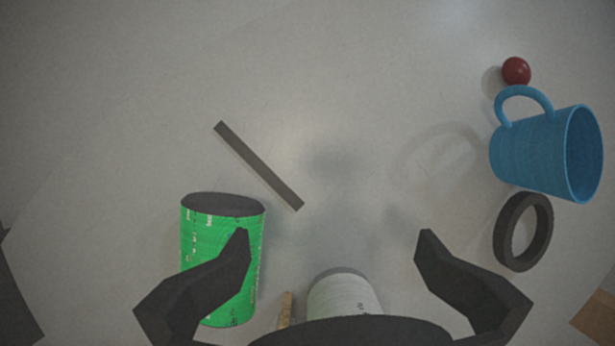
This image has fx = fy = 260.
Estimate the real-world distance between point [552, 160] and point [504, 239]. 12 cm
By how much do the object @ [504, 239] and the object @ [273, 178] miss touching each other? 23 cm
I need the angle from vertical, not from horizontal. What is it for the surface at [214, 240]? 79 degrees
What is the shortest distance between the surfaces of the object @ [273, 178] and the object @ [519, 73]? 27 cm
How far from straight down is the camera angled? 4 degrees
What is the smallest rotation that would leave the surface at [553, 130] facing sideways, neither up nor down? 4 degrees
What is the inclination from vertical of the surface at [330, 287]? 0 degrees
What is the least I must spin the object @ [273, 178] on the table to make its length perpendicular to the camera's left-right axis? 48 degrees
